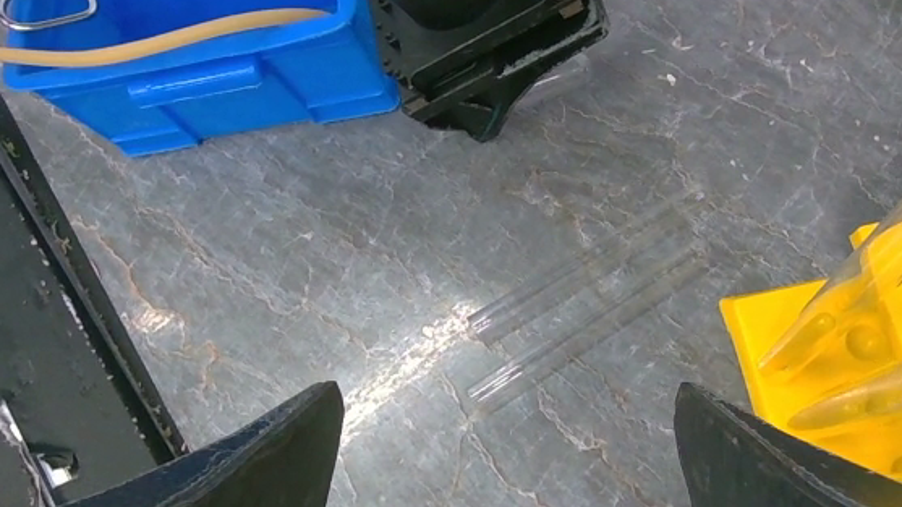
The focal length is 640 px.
<question>Lateral shift needed to align the end effector with the tan rubber tube at (162,38)?
a) 16.7 centimetres to the left
b) 16.7 centimetres to the right</question>
<answer>a</answer>
<question>Fingertips to the yellow rack at (755,319): how far?
a) 20.7 centimetres
b) 34.8 centimetres
c) 12.3 centimetres
d) 58.7 centimetres</question>
<answer>a</answer>
<question>How far forward until the jaws are level with the tan rubber tube at (162,38)?
a) 37.7 centimetres
b) 12.7 centimetres
c) 21.9 centimetres</question>
<answer>c</answer>
